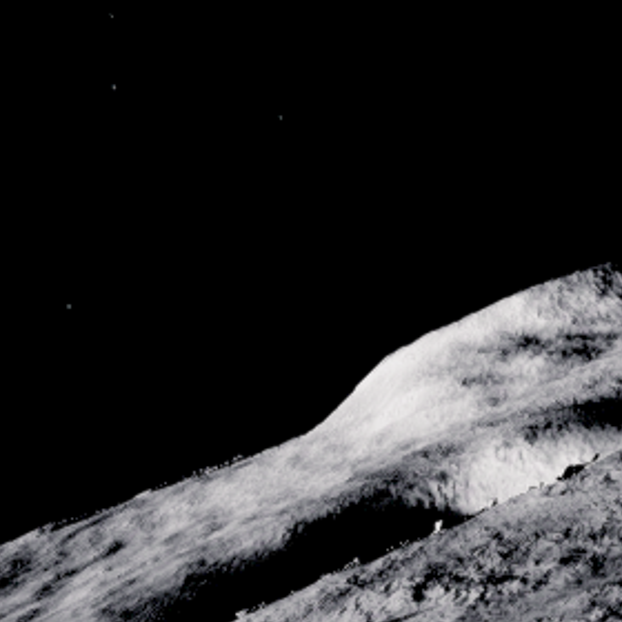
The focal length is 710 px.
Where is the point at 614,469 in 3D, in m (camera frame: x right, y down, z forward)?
(22.69, 12.06, 49.15)

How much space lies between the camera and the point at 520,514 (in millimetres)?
47729

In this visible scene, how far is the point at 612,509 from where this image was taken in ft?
122

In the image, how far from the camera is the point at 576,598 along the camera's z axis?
2086 cm

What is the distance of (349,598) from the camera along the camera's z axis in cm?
4262

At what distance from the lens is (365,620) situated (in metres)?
35.4

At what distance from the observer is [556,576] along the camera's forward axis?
2815cm

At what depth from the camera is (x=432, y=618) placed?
98.6 ft

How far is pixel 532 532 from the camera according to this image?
131 feet

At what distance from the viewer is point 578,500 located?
44.1 m
